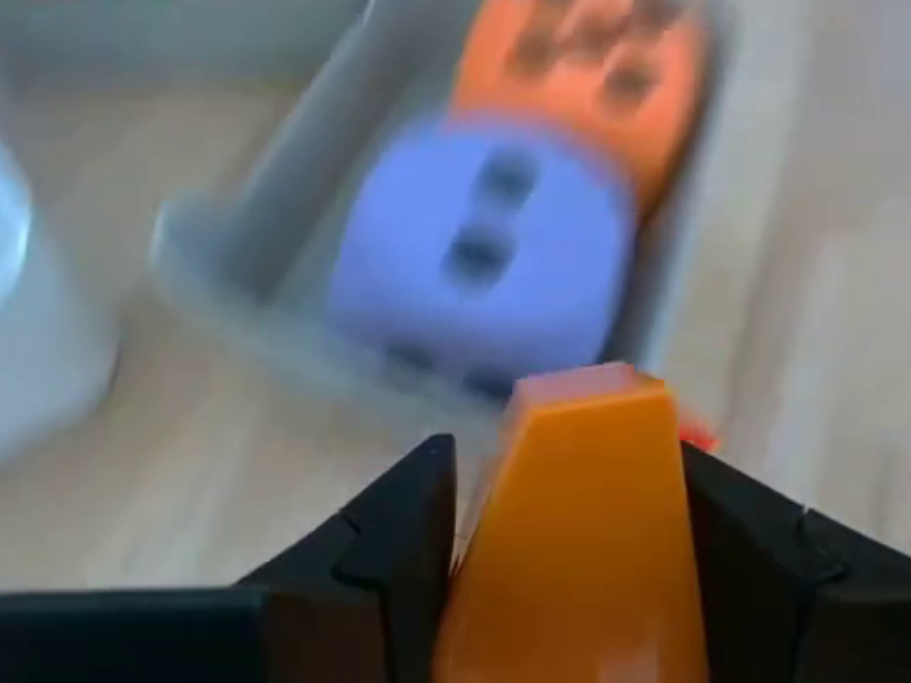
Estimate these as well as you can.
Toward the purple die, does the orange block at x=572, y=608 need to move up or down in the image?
up
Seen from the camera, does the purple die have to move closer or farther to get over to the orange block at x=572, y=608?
closer
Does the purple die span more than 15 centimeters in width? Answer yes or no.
no
